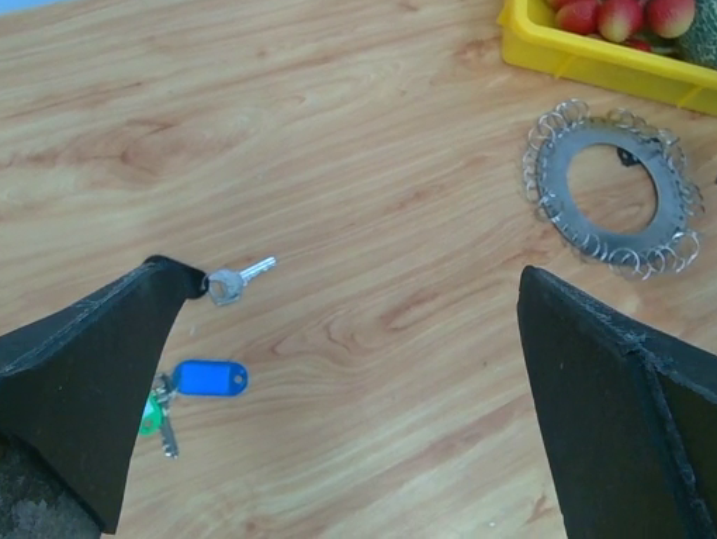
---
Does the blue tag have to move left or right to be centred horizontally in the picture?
right

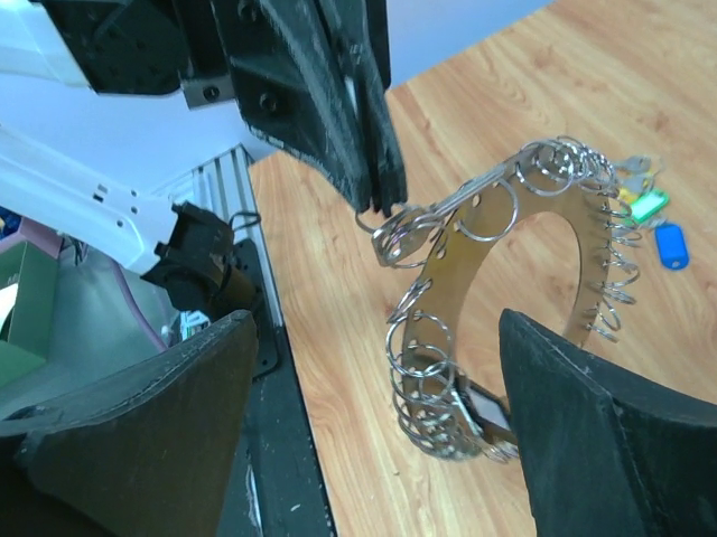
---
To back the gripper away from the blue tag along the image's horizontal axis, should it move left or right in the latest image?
left

